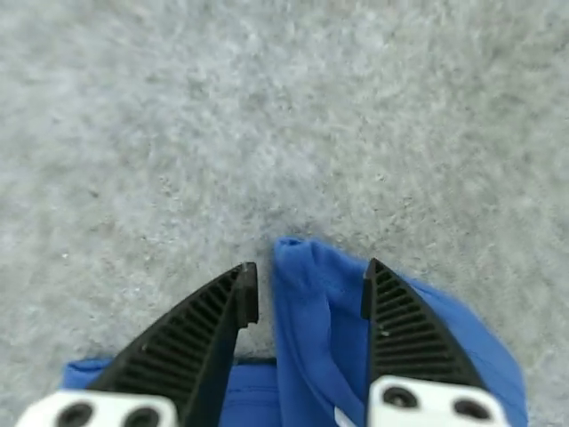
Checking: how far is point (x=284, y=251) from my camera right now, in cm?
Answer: 12.9
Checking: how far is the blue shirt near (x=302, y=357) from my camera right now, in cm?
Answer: 13.6
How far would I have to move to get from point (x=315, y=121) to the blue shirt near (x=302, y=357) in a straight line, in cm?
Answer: 7.8
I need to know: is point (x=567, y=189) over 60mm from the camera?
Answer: yes
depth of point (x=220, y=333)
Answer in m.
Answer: 0.100
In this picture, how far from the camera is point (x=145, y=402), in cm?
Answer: 7.4
